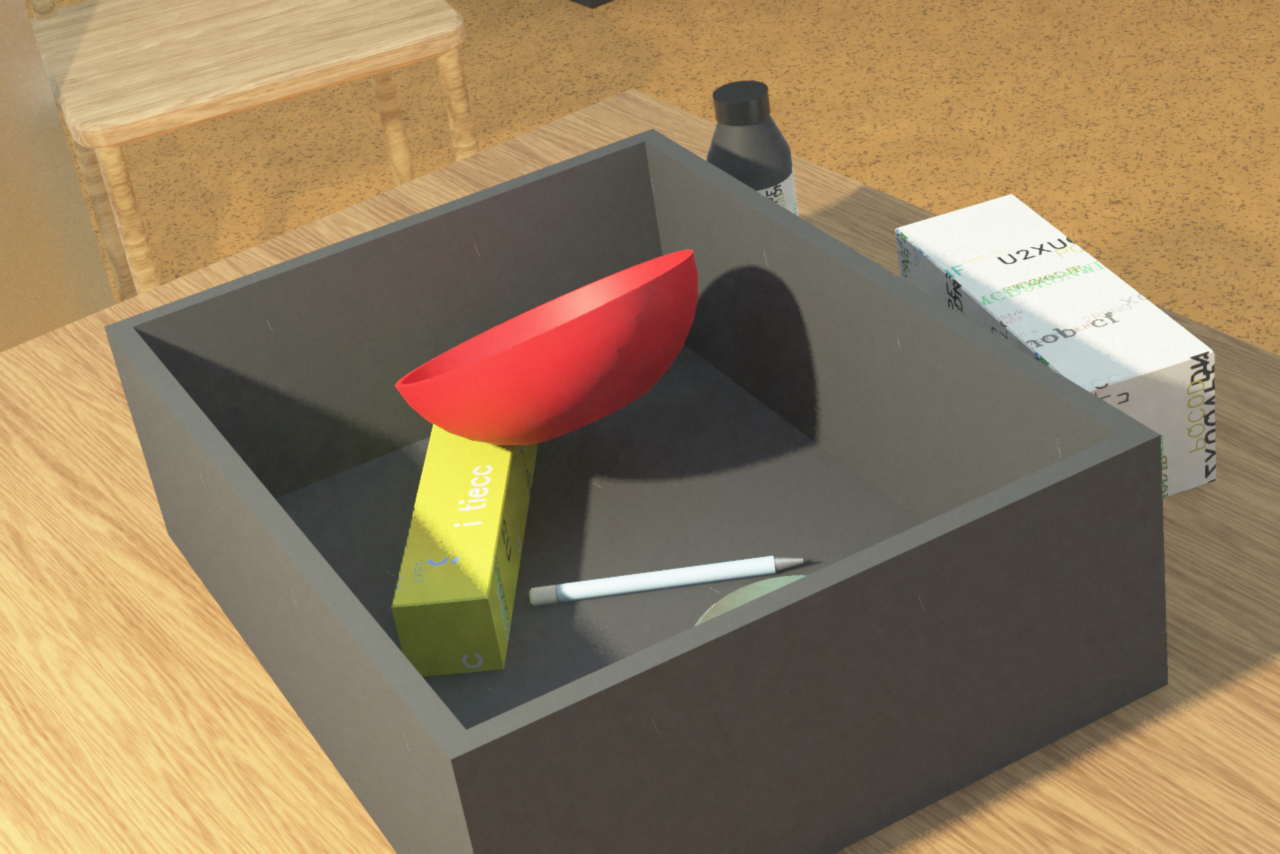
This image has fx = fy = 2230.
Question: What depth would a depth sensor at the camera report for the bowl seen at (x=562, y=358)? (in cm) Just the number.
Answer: 97.0

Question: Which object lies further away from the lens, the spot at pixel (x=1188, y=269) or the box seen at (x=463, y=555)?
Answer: spot at pixel (x=1188, y=269)

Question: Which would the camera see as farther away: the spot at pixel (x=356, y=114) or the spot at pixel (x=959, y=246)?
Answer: spot at pixel (x=356, y=114)

